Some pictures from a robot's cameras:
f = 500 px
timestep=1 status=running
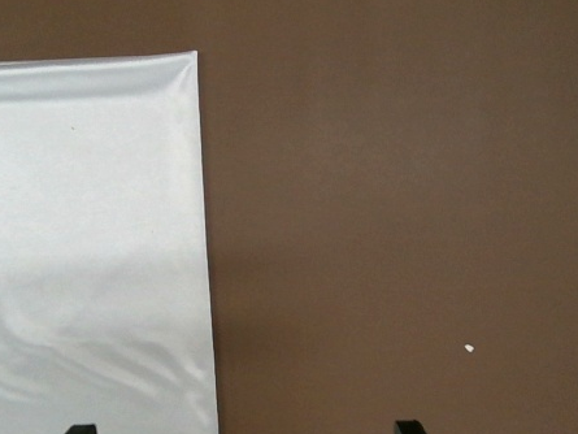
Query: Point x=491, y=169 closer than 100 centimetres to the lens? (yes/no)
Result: yes
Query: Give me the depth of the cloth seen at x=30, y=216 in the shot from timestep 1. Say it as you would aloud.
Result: fifty-eight centimetres
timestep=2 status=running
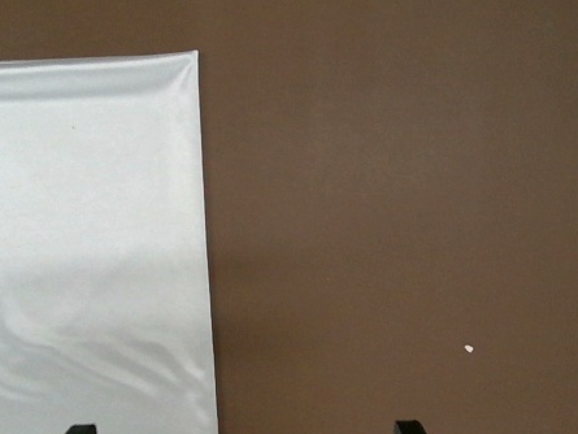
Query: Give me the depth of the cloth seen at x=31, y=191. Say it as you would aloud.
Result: fifty-eight centimetres
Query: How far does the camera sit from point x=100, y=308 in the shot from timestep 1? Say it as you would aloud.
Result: fifty-nine centimetres
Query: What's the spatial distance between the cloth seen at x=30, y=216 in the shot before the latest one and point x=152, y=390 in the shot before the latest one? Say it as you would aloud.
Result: twenty-five centimetres
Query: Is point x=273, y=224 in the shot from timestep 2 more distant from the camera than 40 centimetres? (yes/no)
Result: yes
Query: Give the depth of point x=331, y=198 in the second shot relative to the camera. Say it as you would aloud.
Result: fifty-eight centimetres
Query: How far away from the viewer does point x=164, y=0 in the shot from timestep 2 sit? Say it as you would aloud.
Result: fifty-eight centimetres
